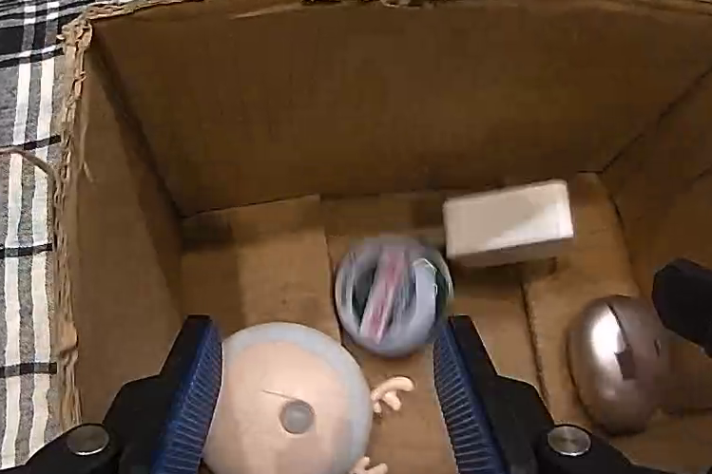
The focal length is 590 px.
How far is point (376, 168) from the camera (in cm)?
24.7
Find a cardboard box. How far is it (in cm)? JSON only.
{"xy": [240, 132], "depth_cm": 20.0}
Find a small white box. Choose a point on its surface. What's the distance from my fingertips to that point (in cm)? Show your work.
Where the fingertips would meet: pixel (326, 336), depth ≈ 13.1 cm
Small white box: pixel (521, 221), depth ≈ 22.6 cm
Forward = object depth - fingertip depth = 22.6 - 13.1 = 9.5 cm
Right of the fingertips ≈ 7.8 cm
Down from the fingertips ≈ -2.0 cm
Straight-line distance = √(forward² + right² + down²) = √(9.5² + 7.8² + (-2.0)²) = 12.5 cm
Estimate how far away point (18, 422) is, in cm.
22.7
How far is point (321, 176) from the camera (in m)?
0.24
